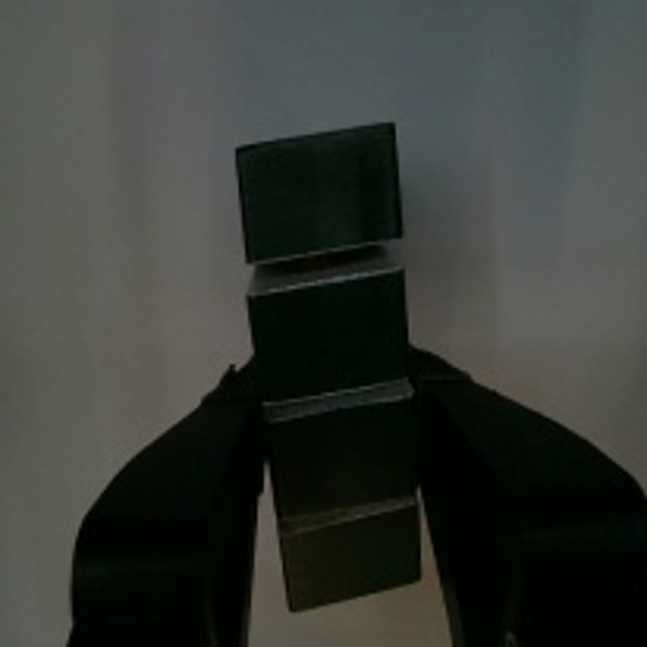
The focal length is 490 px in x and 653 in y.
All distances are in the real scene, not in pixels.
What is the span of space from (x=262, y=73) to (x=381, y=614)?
166 mm

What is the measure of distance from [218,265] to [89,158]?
0.06 m

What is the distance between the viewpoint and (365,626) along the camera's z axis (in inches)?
7.99

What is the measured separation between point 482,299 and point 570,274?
3.1 centimetres

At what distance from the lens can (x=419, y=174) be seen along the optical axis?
0.18 m

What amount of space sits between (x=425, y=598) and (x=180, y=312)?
0.429 ft

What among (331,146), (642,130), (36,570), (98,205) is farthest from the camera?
(36,570)

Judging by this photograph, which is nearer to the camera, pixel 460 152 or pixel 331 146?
pixel 331 146

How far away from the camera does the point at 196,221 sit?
7.59 inches

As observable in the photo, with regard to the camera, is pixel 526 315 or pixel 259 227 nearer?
pixel 259 227

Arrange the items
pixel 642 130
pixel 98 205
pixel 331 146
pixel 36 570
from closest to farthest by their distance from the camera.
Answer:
1. pixel 331 146
2. pixel 642 130
3. pixel 98 205
4. pixel 36 570

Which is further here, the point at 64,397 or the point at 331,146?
the point at 64,397

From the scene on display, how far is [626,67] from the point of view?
6.40 inches

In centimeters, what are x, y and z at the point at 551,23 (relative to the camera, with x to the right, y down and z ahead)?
(7.6, -7.5, 16.4)

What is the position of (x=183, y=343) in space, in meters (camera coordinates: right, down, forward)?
(-0.057, 0.006, 0.200)

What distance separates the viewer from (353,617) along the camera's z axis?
0.20m

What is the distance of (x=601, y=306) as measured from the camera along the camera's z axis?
0.575 feet

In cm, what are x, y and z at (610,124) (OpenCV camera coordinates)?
(9.7, -5.0, 16.6)

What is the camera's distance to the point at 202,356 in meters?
0.20

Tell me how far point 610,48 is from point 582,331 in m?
0.07

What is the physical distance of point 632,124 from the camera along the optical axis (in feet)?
0.54

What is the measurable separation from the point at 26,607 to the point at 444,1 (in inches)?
10.45

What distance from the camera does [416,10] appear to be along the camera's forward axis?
170mm
